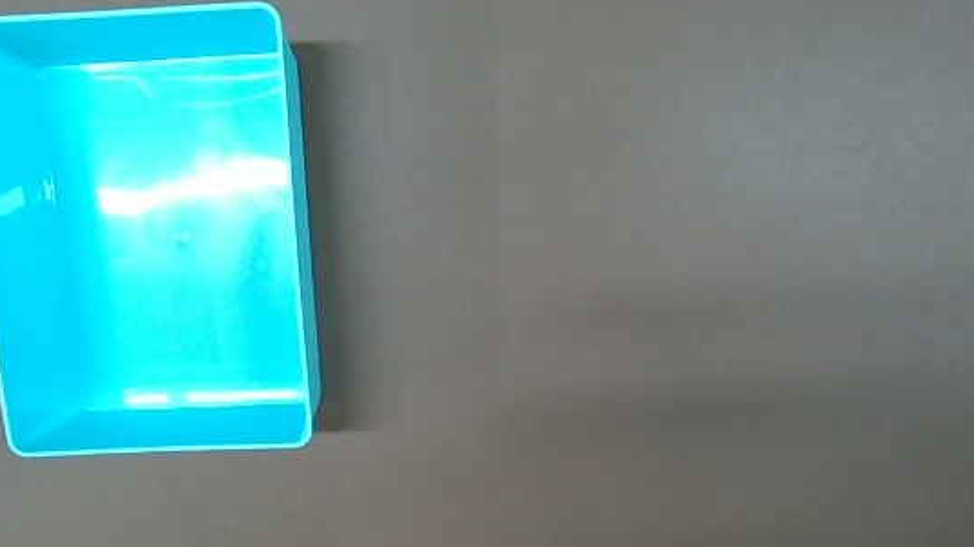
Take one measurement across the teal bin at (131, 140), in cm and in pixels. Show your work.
Physical size ≈ 32.6 cm
Edge pixels: (116, 11), (147, 450)
Size in the image = √((147 − 116)² + (450 − 11)²) = 440 px
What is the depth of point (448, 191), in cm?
59.9
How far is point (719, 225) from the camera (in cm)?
60.3
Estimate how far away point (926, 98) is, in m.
0.582
